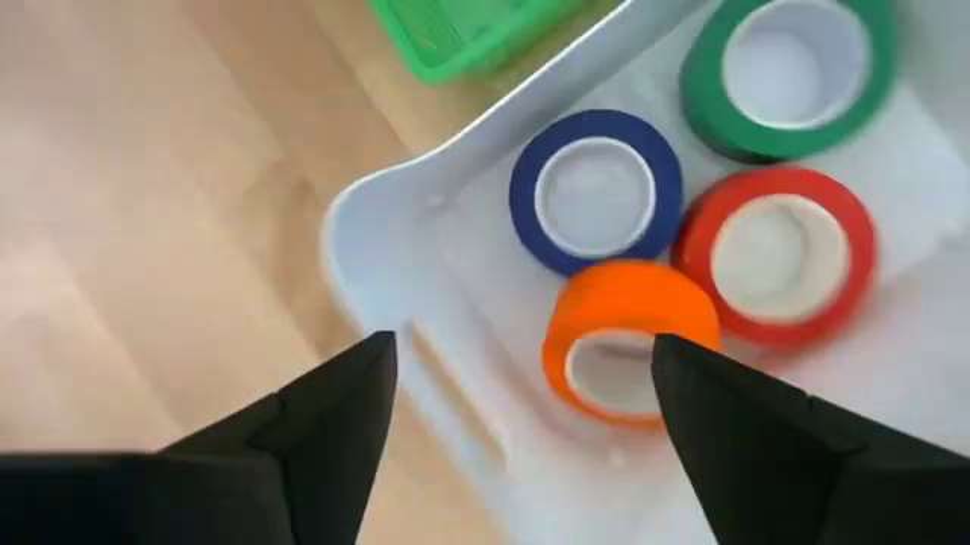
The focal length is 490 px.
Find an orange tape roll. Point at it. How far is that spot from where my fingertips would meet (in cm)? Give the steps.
Where the fingertips would meet: pixel (530, 353), depth ≈ 10.9 cm
Orange tape roll: pixel (628, 302), depth ≈ 15.6 cm
Ahead = object depth - fingertip depth = 15.6 - 10.9 = 4.7 cm
Right of the fingertips ≈ 3.6 cm
Down from the fingertips ≈ -0.8 cm
Total distance = √(ahead² + right² + down²) = √(4.7² + 3.6² + (-0.8)²) = 6.0 cm
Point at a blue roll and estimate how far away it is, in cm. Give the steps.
Location: (611, 127)
Edges: (509, 207), (681, 171)
Apparent size = √((681 - 509)² + (207 - 171)²) = 176 px
Physical size ≈ 6.1 cm
Depth = focal length · physical size / apparent size = 490 · 6.1 / 176 = 17.0 cm
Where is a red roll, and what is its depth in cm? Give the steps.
Location: (790, 320)
Edges: (725, 180), (841, 325)
Apparent size = √((841 - 725)² + (325 - 180)²) = 186 px
Physical size ≈ 6.2 cm
Depth = focal length · physical size / apparent size = 490 · 6.2 / 186 = 16.3 cm
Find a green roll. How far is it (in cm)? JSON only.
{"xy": [790, 65], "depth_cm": 16.4}
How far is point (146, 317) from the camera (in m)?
0.253
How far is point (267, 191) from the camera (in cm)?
23.2
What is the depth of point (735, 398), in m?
0.077
